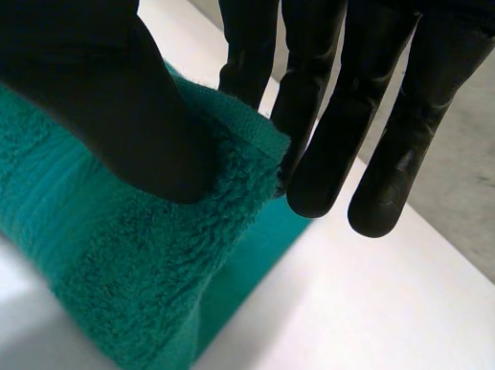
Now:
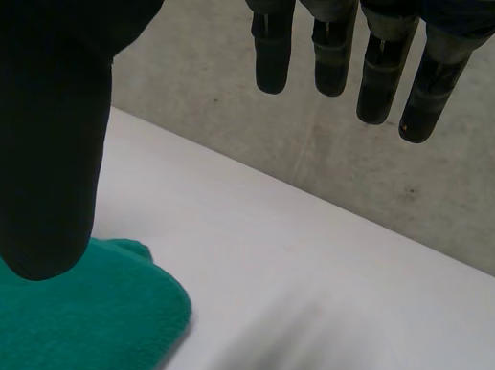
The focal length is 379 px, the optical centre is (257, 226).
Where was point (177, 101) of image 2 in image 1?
out of view
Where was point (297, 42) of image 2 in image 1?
out of view
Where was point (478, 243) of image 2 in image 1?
[415, 178]
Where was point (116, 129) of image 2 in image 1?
out of view
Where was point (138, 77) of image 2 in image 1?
out of view
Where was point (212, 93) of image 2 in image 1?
out of view
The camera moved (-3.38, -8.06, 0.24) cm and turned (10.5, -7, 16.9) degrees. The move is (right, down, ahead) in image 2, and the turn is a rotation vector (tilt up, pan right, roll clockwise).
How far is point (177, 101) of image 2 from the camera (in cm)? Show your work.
In image 1: out of view, so can't triangulate
Depth by eye ≈ 81.3 cm
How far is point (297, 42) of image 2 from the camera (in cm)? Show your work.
In image 1: out of view, so can't triangulate
Depth by eye ≈ 65.6 cm
